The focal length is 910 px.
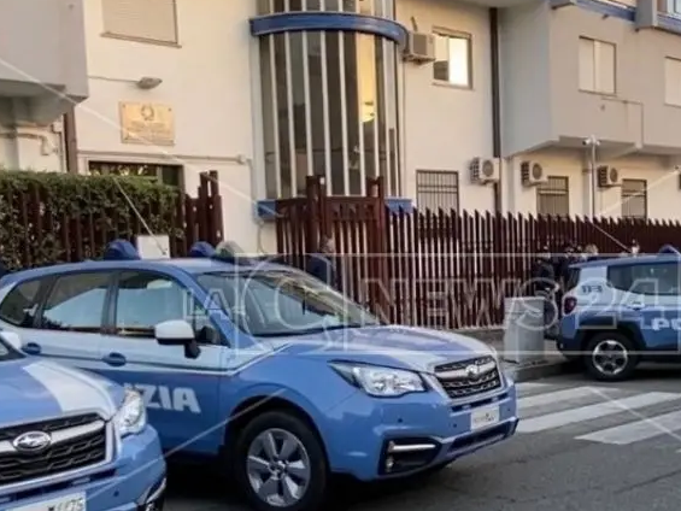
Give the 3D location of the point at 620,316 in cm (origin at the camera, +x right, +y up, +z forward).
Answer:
(379, -82, 1200)

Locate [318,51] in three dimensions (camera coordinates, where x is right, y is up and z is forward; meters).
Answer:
(-0.37, 3.83, 17.54)

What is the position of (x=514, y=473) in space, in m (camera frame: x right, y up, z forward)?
(1.33, -1.67, 6.82)

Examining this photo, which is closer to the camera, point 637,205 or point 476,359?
point 476,359

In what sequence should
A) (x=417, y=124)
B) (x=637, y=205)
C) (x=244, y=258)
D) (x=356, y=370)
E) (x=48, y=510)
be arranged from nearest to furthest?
(x=48, y=510)
(x=356, y=370)
(x=244, y=258)
(x=417, y=124)
(x=637, y=205)

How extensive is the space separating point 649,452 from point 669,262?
517cm

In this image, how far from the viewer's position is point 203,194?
1359 cm

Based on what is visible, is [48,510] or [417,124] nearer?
[48,510]

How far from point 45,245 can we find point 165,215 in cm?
180

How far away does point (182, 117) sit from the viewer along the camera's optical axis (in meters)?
16.9

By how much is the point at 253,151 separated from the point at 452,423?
12674 millimetres

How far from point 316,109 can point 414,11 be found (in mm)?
4320

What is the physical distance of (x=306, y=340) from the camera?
20.0ft

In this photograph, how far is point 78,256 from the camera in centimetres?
1229

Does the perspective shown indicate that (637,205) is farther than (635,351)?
Yes

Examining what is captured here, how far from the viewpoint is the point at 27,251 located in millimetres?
11866

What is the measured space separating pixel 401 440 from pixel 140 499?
1.69 meters

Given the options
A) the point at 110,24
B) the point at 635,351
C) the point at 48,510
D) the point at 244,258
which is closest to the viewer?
the point at 48,510

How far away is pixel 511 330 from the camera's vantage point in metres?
13.6

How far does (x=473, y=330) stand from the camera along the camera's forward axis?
1616 cm

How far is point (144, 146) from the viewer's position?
16328 millimetres

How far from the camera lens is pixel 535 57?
71.0 ft

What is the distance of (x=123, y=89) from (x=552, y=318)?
829cm
